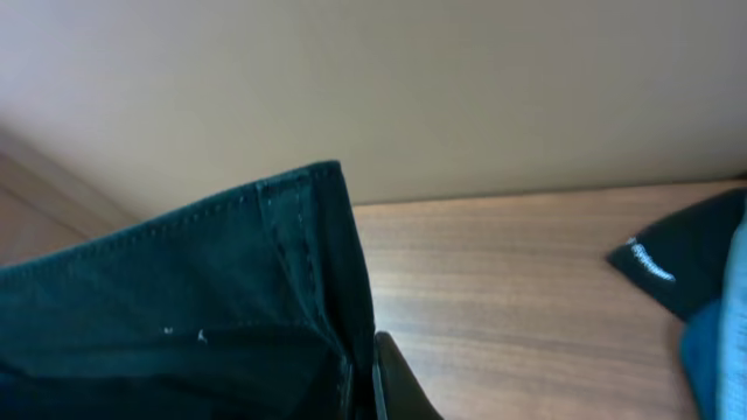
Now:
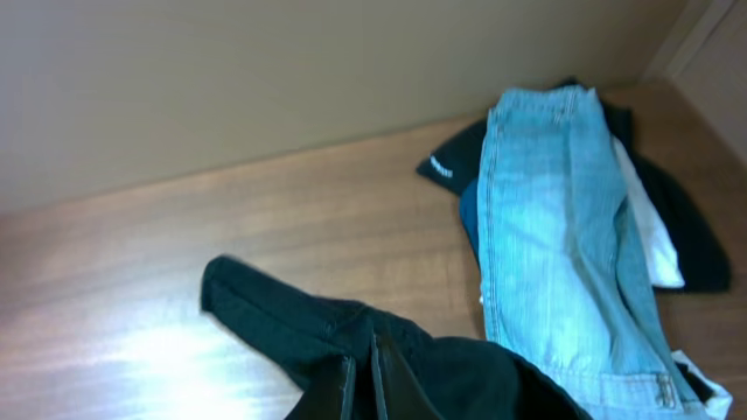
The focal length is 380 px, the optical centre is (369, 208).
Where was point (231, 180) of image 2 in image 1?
[363, 222]
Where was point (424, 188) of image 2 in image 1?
[617, 288]
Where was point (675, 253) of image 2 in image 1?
out of view
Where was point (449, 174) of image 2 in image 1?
[669, 280]
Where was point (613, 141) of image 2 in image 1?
out of view
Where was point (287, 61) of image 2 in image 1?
[441, 101]
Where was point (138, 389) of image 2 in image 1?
out of view
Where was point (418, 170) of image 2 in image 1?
[609, 259]
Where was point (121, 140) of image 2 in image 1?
[260, 170]
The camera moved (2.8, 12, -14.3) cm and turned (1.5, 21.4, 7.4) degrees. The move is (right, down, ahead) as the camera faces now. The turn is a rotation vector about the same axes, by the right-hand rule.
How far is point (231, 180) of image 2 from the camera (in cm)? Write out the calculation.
Same point in image 1: (363, 222)
Lens distortion: small
With the camera's turn undone = (363, 222) rotated by (-1.5, -21.4, -7.4) degrees = (216, 244)
Parallax in y = 244 − 180 = 64 px
Pixels from centre = 244 − 208 = 36 px
Depth = (focal length × move down − pixels from centre × move ahead) / parallax = (380 × 12 − 36 × (-14.3)) / 64 = (4560 − (-514.8)) / 64 = 5074.8 / 64 = 79.3 cm
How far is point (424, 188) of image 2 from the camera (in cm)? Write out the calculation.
Same point in image 1: (617, 288)
Lens distortion: small
With the camera's turn undone = (617, 288) rotated by (-1.5, -21.4, -7.4) degrees = (456, 266)
Parallax in y = 266 − 188 = 78 px
Pixels from centre = 266 − 208 = 58 px
Depth = (focal length × move down − pixels from centre × move ahead) / parallax = (380 × 12 − 58 × (-14.3)) / 78 = (4560 − (-829.4)) / 78 = 5389.4 / 78 = 69.1 cm
